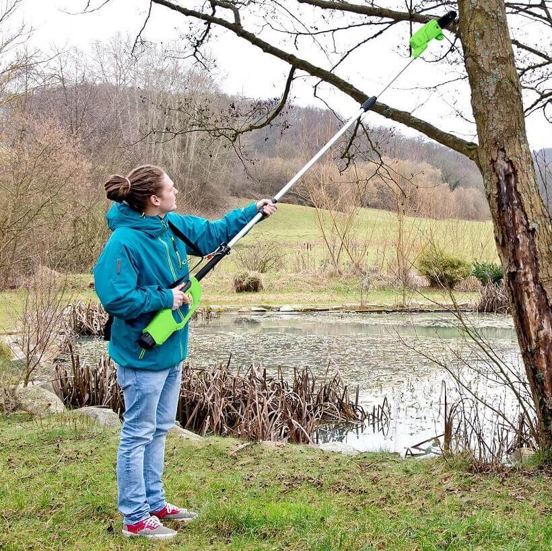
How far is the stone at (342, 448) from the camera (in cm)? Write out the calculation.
Opposite edges: (318, 445), (360, 452)
Physical span: about 33.0 cm
Span in pixels = sqrt((360 - 318)^2 + (452 - 445)^2) = 43 px
Focal length: about 610 px
Depth = focal length * physical span / span in pixels = 610 * 33.0 / 43 = 468.1 cm
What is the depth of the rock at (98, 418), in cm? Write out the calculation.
Opposite edges: (76, 413), (120, 420)
Physical span: about 36.3 cm
Span in pixels = sqrt((120 - 76)^2 + (420 - 413)^2) = 45 px
Depth = focal length * physical span / span in pixels = 610 * 36.3 / 45 = 492.1 cm
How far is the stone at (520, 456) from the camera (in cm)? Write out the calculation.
Opposite edges: (510, 461), (534, 451)
Physical span: about 16.9 cm
Span in pixels = sqrt((534 - 510)^2 + (461 - 451)^2) = 26 px
Depth = focal length * physical span / span in pixels = 610 * 16.9 / 26 = 396.5 cm
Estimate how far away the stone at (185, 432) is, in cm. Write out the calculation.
Opposite edges: (172, 426), (201, 440)
Physical span: about 25.0 cm
Span in pixels = sqrt((201 - 172)^2 + (440 - 426)^2) = 32 px
Depth = focal length * physical span / span in pixels = 610 * 25.0 / 32 = 476.6 cm
